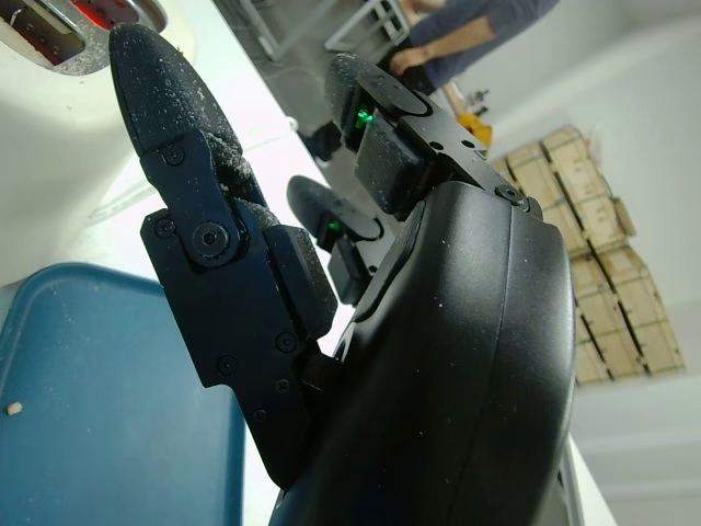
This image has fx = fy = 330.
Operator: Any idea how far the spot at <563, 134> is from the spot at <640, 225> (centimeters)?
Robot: Roughly 109.8 centimeters.
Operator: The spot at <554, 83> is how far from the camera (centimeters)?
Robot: Somewhere near 314.8 centimeters.
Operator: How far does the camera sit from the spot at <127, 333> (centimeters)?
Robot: About 24.0 centimeters.
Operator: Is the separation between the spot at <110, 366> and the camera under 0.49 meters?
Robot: Yep.
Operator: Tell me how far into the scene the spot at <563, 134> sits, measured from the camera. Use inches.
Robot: Close to 117.2 inches.
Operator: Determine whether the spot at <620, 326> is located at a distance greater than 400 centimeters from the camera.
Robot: Nope.
